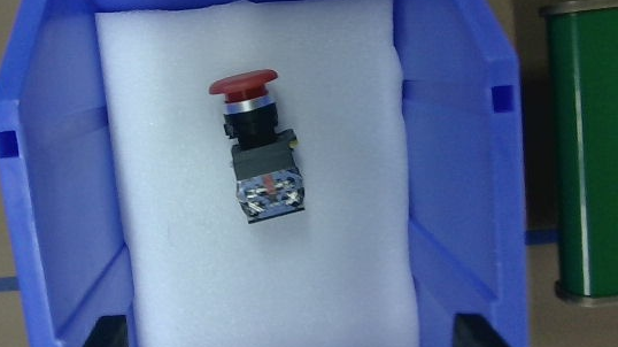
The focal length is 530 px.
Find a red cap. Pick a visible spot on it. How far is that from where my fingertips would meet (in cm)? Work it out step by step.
Where the fingertips would meet: pixel (294, 325), depth ~ 16.0 cm
Red cap: pixel (241, 86), depth ~ 27.2 cm
Ahead = object depth - fingertip depth = 27.2 - 16.0 = 11.2 cm
Right of the fingertips ~ -1.8 cm
Down from the fingertips ~ -8.2 cm
Straight-line distance = sqrt(ahead**2 + right**2 + down**2) = sqrt(11.2**2 + (-1.8)**2 + (-8.2)**2) = 14.0 cm
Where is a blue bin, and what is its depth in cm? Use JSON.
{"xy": [458, 60], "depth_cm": 22.5}
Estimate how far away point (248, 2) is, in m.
0.30
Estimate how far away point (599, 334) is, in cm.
36.3
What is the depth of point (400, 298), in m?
0.32
